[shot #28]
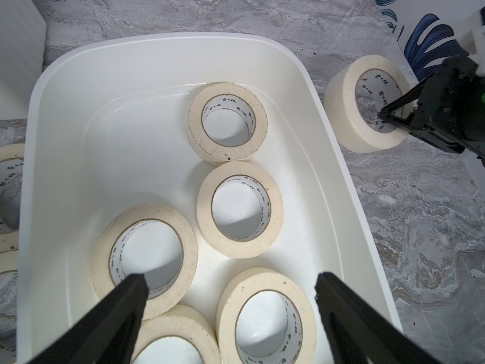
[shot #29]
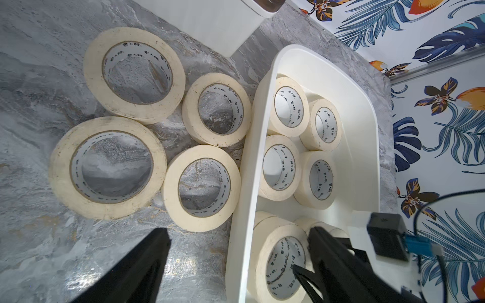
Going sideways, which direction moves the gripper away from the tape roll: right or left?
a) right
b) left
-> a
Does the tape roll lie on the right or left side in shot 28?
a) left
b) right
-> b
